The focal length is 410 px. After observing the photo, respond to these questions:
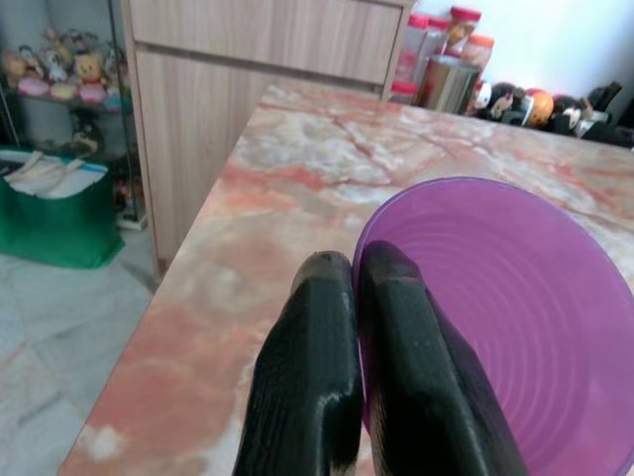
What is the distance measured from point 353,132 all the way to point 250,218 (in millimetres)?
296

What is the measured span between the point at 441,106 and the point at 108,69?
102.3cm

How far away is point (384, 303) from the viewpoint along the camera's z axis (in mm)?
71

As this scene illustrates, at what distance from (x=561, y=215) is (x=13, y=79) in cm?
151.1

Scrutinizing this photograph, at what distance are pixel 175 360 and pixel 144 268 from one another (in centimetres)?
116.1

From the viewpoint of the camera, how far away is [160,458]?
0.20 meters

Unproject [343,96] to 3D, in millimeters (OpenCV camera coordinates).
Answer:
(39, -268, 752)

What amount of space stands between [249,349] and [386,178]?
310 mm

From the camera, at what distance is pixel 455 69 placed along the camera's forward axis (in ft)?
3.51

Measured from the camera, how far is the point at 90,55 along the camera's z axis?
1.24 metres

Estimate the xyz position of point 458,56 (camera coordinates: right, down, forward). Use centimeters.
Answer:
(41.9, -56.9, 123.7)

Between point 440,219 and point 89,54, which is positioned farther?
point 89,54

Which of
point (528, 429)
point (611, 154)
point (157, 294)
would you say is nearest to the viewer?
point (528, 429)

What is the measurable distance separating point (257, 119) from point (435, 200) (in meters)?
0.51

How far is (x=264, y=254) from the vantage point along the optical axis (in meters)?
0.34

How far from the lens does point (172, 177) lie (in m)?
1.04

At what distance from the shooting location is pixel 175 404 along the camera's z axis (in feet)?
0.73

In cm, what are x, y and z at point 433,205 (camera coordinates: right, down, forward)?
(3.5, -1.1, 12.7)

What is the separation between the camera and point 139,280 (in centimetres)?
125.4

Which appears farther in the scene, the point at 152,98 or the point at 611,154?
the point at 152,98

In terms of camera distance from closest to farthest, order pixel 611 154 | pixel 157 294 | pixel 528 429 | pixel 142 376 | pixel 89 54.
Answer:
pixel 528 429
pixel 142 376
pixel 157 294
pixel 611 154
pixel 89 54

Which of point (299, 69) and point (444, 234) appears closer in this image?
point (444, 234)

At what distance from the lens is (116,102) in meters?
1.20
